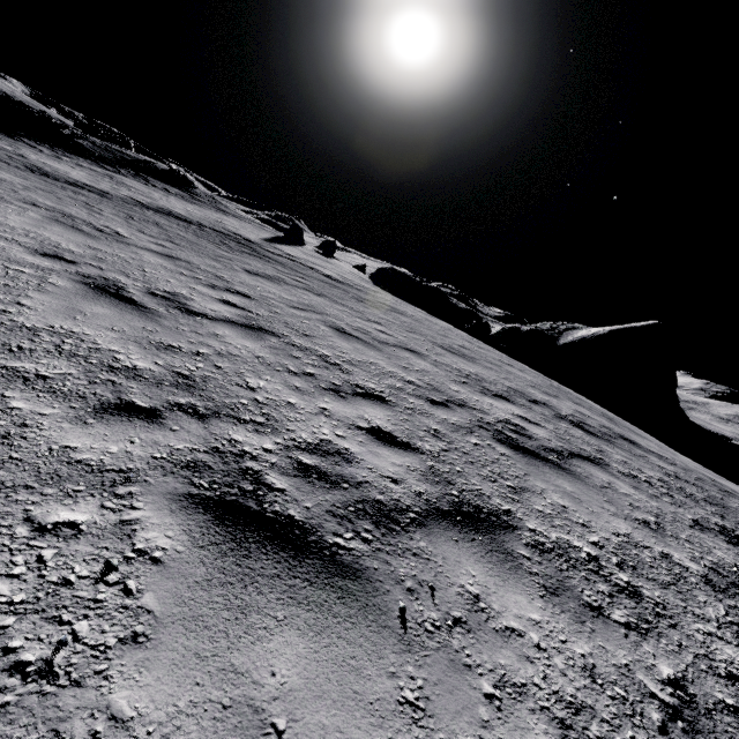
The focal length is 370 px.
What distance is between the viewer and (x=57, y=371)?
2760 millimetres

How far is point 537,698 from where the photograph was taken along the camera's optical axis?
182cm

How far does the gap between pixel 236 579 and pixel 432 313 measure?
2536cm

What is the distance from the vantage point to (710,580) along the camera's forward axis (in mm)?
3689

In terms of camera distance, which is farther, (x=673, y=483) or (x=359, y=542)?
(x=673, y=483)

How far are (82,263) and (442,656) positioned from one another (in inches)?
255

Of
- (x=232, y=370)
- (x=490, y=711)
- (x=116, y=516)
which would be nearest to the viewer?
(x=490, y=711)

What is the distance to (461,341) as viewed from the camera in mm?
14086

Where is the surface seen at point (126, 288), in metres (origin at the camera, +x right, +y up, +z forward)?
(-3.39, 1.14, 5.15)

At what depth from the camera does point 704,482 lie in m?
8.23

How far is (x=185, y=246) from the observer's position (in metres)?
10.1

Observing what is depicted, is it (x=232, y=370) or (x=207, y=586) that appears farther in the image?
(x=232, y=370)

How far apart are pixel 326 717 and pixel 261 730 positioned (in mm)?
247

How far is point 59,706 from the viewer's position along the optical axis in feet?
3.80

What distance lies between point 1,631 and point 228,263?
9.97m

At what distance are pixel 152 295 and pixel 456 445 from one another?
470 centimetres

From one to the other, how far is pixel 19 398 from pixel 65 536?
1.23 m

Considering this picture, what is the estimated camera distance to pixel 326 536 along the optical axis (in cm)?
228

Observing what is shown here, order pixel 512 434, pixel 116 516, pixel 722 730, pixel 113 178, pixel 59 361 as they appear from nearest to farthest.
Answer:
pixel 116 516, pixel 722 730, pixel 59 361, pixel 512 434, pixel 113 178

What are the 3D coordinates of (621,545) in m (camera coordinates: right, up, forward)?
(2.50, -1.74, 3.65)

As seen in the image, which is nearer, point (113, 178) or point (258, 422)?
point (258, 422)

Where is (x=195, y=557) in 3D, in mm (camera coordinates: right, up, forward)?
(-850, -917, 1807)

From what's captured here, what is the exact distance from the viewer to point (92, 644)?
133 centimetres
